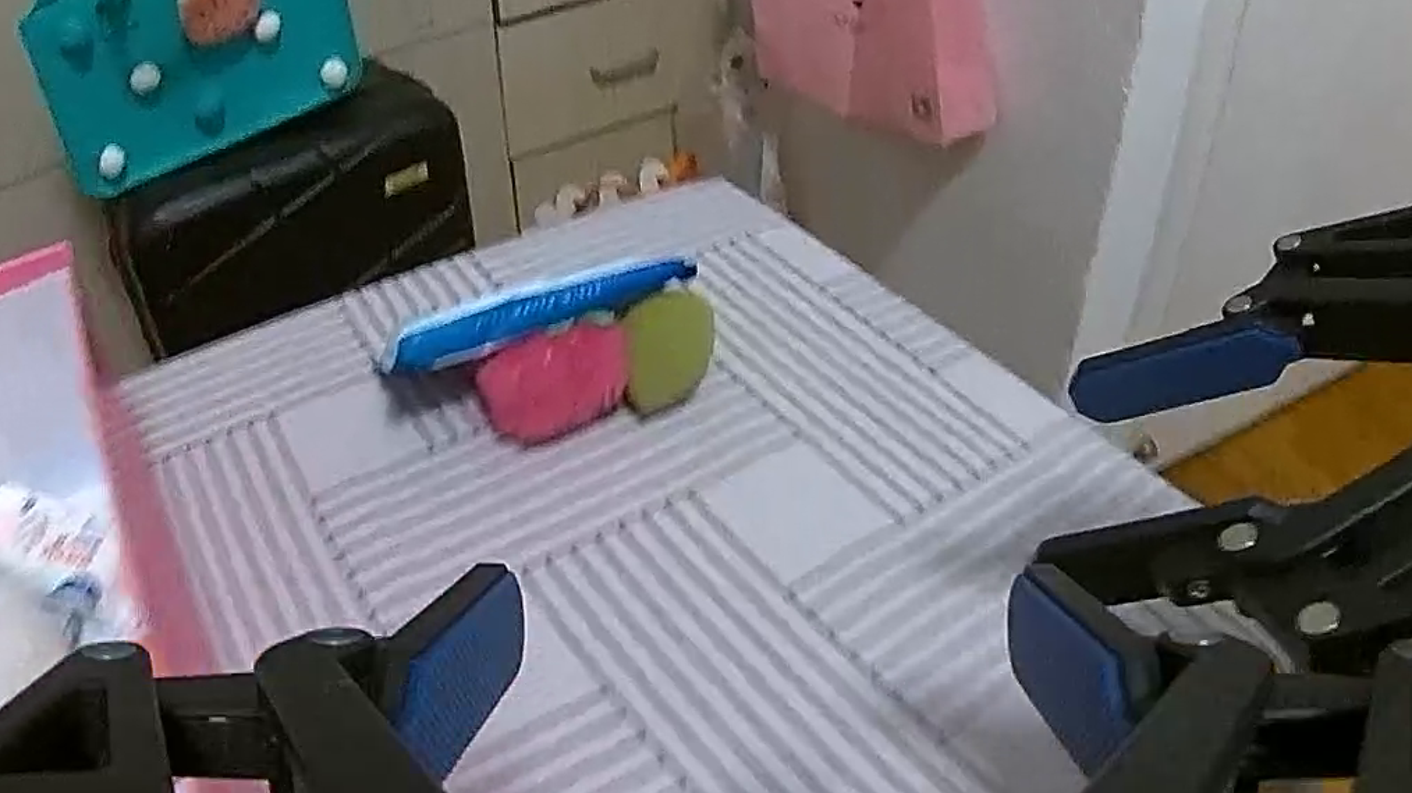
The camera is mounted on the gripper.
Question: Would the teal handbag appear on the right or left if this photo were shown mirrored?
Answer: right

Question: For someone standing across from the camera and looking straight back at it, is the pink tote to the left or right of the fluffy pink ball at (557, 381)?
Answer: left

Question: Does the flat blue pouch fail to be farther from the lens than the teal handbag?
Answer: yes

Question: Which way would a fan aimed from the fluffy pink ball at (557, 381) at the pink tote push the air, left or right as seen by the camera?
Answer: right

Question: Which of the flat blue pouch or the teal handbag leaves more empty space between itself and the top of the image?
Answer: the flat blue pouch

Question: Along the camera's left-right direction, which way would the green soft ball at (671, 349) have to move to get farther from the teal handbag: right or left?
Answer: right

